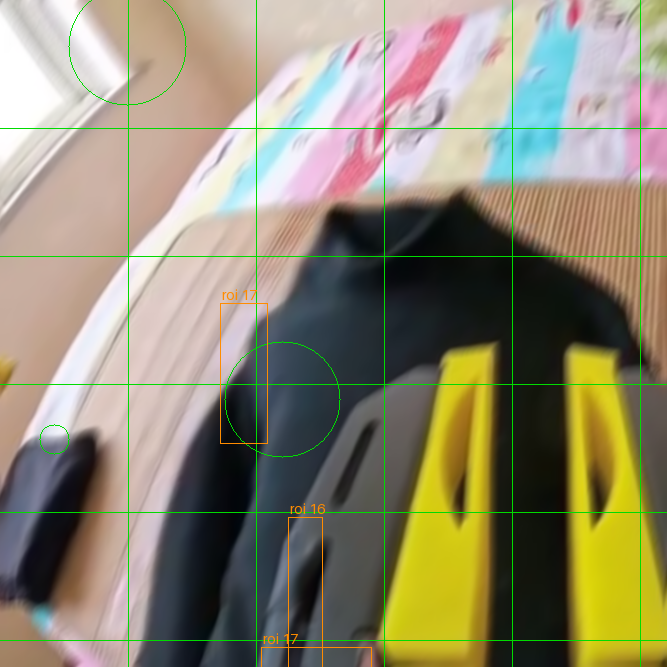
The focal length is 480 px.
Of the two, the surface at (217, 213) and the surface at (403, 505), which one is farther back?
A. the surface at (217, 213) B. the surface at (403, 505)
A
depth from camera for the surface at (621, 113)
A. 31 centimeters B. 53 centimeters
B
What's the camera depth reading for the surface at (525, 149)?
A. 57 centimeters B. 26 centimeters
A
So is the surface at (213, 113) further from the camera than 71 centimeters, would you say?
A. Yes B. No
A
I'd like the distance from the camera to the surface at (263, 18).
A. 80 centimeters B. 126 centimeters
B
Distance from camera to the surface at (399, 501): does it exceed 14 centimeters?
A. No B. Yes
A
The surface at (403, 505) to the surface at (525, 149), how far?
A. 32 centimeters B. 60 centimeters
B
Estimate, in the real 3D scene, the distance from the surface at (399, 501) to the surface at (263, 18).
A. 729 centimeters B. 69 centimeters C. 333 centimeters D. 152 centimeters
D
